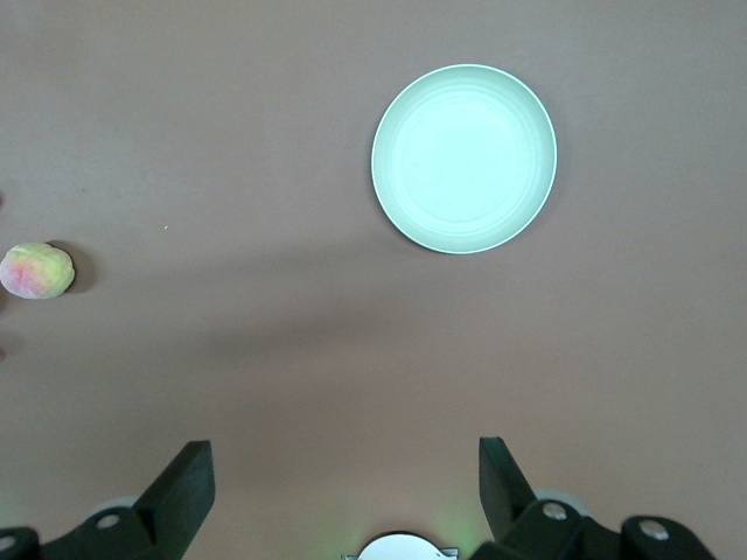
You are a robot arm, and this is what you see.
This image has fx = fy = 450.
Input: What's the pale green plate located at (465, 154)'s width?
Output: Around 227 millimeters
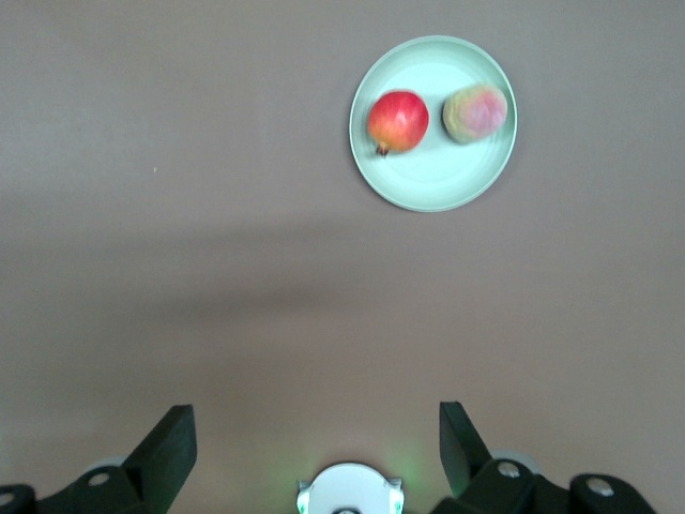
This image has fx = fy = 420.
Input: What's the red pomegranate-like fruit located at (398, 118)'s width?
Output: Around 75 millimeters
